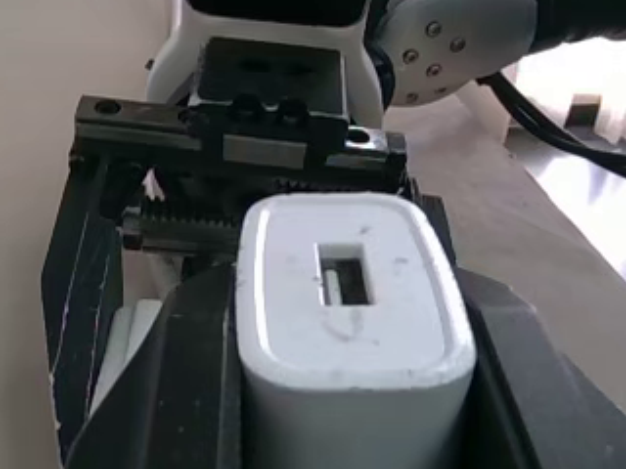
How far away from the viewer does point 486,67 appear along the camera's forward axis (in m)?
0.27

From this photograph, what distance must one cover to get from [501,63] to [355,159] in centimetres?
12.1

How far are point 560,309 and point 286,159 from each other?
0.369 ft

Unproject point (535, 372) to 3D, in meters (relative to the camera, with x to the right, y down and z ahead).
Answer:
(0.020, 0.013, 0.071)

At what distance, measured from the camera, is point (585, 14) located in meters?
0.26

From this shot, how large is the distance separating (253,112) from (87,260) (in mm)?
50

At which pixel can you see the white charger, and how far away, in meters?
[351, 403], 0.069 meters

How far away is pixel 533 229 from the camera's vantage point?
279mm

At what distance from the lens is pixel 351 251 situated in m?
0.09

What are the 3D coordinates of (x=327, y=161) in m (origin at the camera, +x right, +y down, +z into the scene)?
(0.003, -0.017, 0.178)

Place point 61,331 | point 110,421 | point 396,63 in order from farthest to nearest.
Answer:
point 396,63 > point 61,331 > point 110,421

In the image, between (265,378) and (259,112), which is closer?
(265,378)

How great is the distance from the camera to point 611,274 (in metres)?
0.26

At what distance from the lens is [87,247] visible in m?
0.17

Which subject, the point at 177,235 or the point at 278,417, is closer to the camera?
the point at 278,417

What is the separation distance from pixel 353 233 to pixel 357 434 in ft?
0.09

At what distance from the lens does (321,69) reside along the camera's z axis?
18.6 cm

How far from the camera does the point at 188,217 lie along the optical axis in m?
0.19
